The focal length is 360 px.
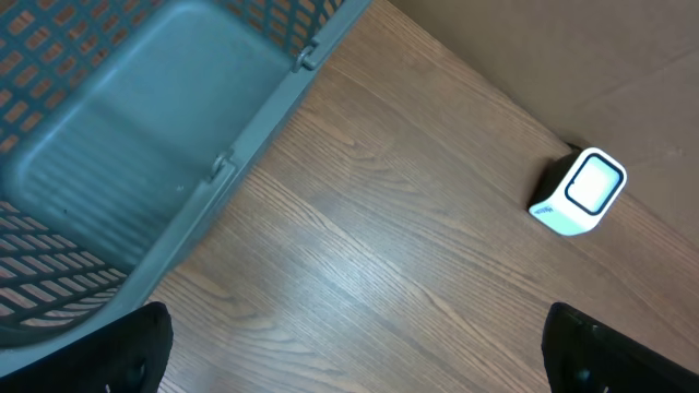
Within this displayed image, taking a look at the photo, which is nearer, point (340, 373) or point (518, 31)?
point (340, 373)

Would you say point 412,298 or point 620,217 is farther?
point 620,217

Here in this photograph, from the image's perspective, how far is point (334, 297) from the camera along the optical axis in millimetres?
501

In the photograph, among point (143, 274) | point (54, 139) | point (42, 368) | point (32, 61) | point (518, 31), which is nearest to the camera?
point (42, 368)

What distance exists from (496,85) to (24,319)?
27.32 inches

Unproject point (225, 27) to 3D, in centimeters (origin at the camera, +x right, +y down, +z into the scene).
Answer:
(-18.7, -25.3, 52.4)

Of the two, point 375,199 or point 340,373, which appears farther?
point 375,199

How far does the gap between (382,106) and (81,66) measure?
16.23 inches

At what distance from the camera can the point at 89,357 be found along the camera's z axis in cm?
6.9

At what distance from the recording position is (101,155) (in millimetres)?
454

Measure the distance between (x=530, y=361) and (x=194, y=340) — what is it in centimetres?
49.8

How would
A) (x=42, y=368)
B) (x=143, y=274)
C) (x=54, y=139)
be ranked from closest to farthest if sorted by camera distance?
(x=42, y=368)
(x=143, y=274)
(x=54, y=139)

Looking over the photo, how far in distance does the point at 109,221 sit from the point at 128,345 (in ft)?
1.457

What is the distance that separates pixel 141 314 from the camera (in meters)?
0.086

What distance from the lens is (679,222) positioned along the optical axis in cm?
64.9

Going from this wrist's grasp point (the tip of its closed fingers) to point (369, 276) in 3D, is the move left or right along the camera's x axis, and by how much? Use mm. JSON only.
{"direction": "right", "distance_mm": 28}

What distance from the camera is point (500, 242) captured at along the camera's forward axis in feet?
1.908

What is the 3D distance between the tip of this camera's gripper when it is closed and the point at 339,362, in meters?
0.436

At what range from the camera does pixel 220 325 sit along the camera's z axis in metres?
0.460

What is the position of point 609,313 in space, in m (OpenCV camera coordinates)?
(0.446, 0.200, 0.606)

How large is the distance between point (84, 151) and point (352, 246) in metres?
0.374

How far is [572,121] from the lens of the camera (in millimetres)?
612

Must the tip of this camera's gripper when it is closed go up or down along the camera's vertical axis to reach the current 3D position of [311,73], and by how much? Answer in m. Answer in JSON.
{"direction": "up", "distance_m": 0.126}

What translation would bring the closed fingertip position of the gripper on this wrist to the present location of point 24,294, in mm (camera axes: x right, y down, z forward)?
(-239, 37, 162)

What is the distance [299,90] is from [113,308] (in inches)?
7.24

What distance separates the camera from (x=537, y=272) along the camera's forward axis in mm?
587

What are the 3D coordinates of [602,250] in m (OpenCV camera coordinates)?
(0.448, 0.094, 0.628)
